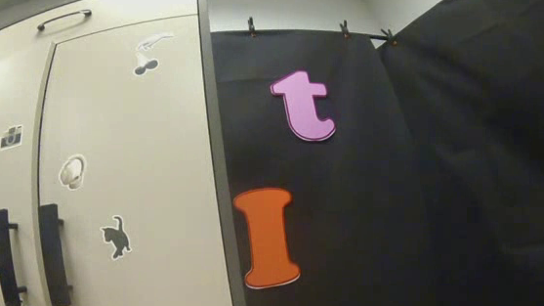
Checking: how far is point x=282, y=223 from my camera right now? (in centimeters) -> 92.6cm
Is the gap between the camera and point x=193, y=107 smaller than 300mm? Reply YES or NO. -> NO
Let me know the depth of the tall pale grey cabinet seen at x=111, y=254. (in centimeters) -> 33.4cm
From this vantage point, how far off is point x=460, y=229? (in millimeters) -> 894mm
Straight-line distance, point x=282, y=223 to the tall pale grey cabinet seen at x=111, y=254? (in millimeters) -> 646mm
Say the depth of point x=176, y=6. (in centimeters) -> 49.0cm
